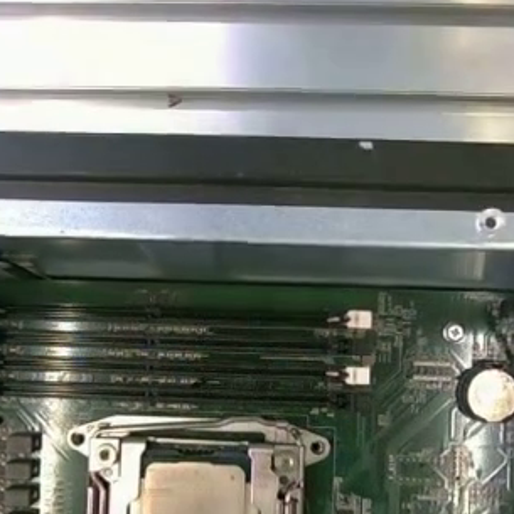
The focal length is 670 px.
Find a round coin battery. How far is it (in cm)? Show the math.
Location: (489, 393)
Edges: (488, 361), (488, 422)
Span in the image = 422 − 361 = 61 px
Real span ≈ 2.3 cm
Distance = focal length × real span ÷ span in the image = 670 × 2.3 ÷ 61 = 25.3 cm
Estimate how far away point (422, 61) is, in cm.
29.3
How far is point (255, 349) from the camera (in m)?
0.262
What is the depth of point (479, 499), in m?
0.259
